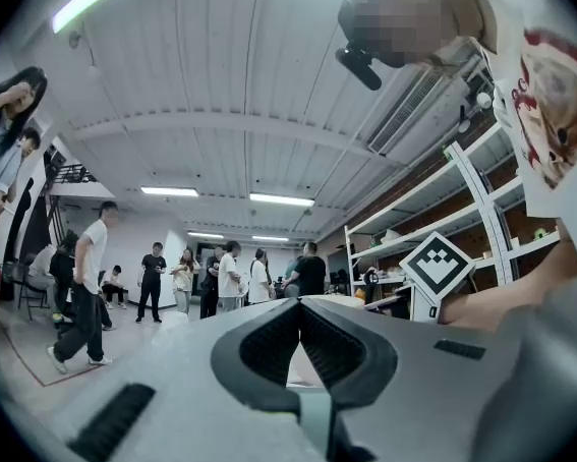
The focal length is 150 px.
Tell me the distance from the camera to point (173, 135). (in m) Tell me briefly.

Along the camera's viewing axis, point (173, 135) is 1.83 m out.

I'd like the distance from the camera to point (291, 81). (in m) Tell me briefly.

The distance from the camera to point (291, 81) is 1.27 m.

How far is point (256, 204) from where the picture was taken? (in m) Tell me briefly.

The camera sees point (256, 204) at a depth of 3.88 m.

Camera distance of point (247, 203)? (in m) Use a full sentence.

The distance between the camera and point (247, 203) comes out to 3.81 m.

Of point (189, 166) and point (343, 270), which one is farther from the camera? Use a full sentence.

Checking point (343, 270) against point (189, 166), the farther from the camera turns out to be point (343, 270).

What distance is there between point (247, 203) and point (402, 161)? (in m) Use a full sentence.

The real-world distance between point (247, 203) and point (402, 161) is approximately 3.40 m.

